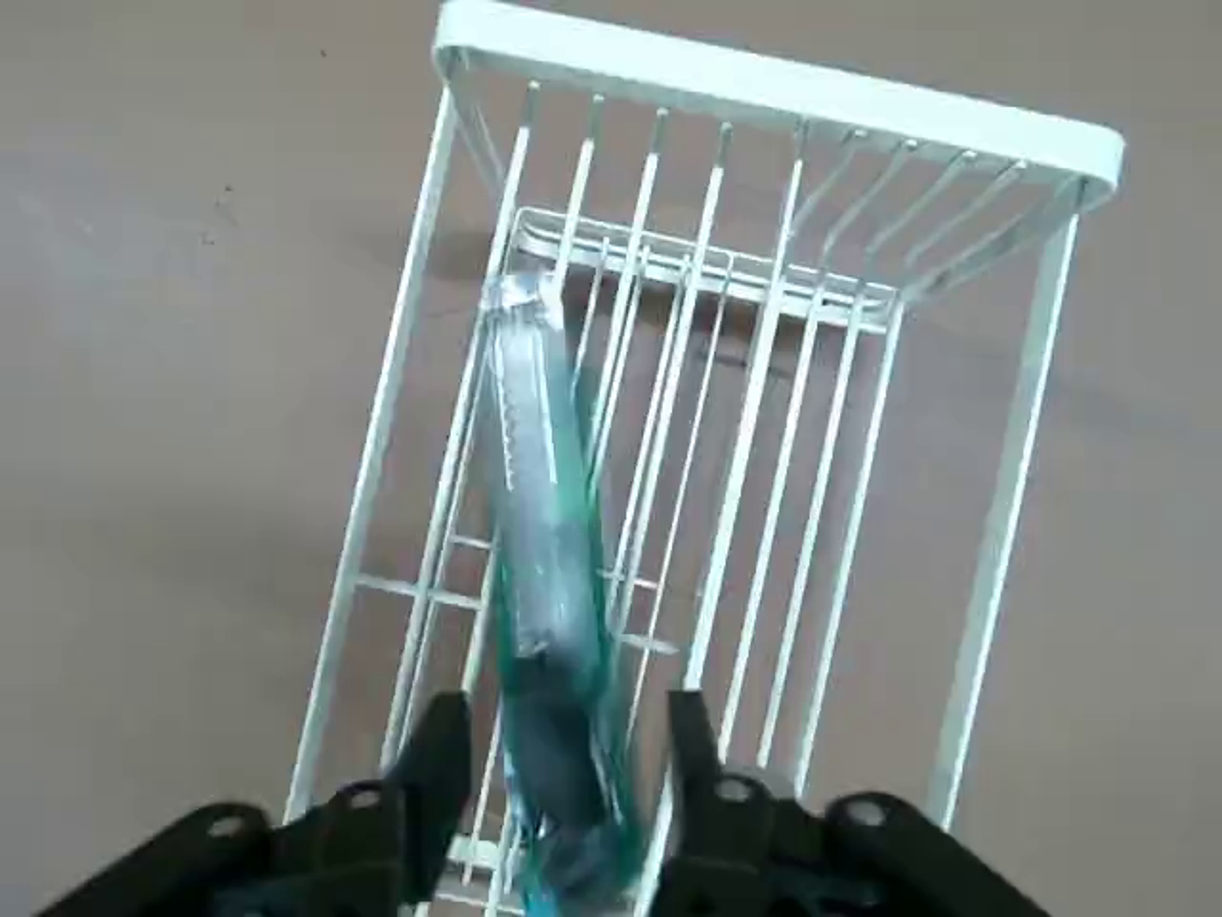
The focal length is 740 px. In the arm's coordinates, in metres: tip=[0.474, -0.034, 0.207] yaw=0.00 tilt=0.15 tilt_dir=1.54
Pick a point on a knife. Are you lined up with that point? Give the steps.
Knife: at (545, 575)
Where the gripper would land: (577, 692)
Error right in the picture ≈ -0.008 m
Error up in the picture ≈ 0.028 m
Picture right, in the arm's axes = (cos(yaw), sin(yaw)) = (cos(0.00), sin(0.00)) = (1.000, 0.000)
Picture up, in the arm's axes = (-sin(yaw), cos(yaw)) = (0.000, 1.000)
Move = error right × picture right + error up × picture up = -0.008 × (1.000, 0.000) + 0.028 × (0.000, 1.000) = (-0.008, 0.028) m
Target = tip + move = (0.474, -0.034) + (-0.008, 0.028) = (0.466, -0.006) m
Distance to move = √((-0.008)² + 0.028²) = 0.029 m
Lined up (within 0.02 m)? 0.029 ≥ 0.02, so no
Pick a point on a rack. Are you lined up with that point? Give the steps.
Rack: at (764, 86)
Where the gripper would land: (577, 692)
Error right in the picture ≈ 0.047 m
Error up in the picture ≈ 0.147 m
Picture right, in the arm's axes = (cos(yaw), sin(yaw)) = (cos(0.00), sin(0.00)) = (1.000, 0.000)
Picture up, in the arm's axes = (-sin(yaw), cos(yaw)) = (0.000, 1.000)
Move = error right × picture right + error up × picture up = 0.047 × (1.000, 0.000) + 0.147 × (0.000, 1.000) = (0.047, 0.147) m
Target = tip + move = (0.474, -0.034) + (0.047, 0.147) = (0.521, 0.113) m
Distance to move = √(0.047² + 0.147²) = 0.154 m
Lined up (within 0.02 m)? 0.154 ≥ 0.02, so no
